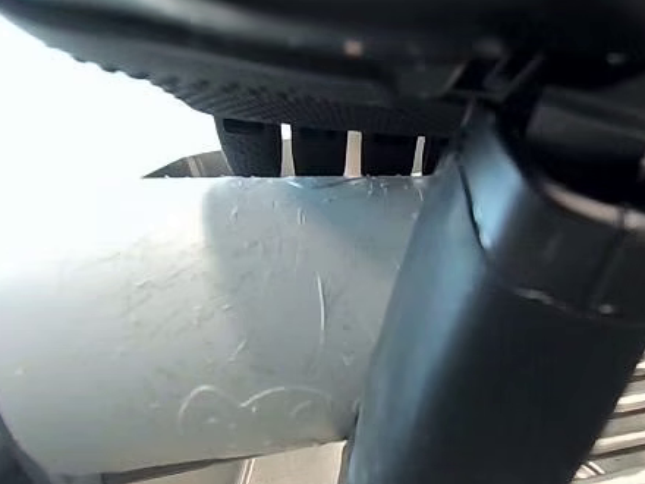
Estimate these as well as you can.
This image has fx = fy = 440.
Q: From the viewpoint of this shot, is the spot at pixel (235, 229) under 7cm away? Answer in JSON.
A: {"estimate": false}
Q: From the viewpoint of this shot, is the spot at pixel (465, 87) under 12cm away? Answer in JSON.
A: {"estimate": true}
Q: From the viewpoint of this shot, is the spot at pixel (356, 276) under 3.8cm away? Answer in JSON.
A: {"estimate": false}
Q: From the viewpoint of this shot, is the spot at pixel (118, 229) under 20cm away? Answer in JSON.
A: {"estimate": true}
